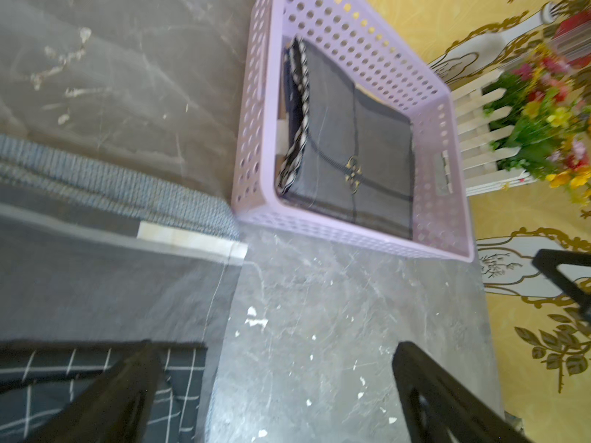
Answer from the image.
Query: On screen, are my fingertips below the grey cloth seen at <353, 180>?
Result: Yes.
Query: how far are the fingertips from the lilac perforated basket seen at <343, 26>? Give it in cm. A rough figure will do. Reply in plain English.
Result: The straight-line distance between the gripper tips and the lilac perforated basket seen at <343, 26> is 35 cm.
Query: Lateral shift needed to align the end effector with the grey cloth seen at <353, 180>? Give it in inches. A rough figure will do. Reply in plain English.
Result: The horizontal offset in the image from the tool tip to the grey cloth seen at <353, 180> is 4 in right.
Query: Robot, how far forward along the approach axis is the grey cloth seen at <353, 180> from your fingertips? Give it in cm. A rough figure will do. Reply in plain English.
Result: Looking down the gripper's axis, the fingertips are behind the grey cloth seen at <353, 180> by 20 cm.
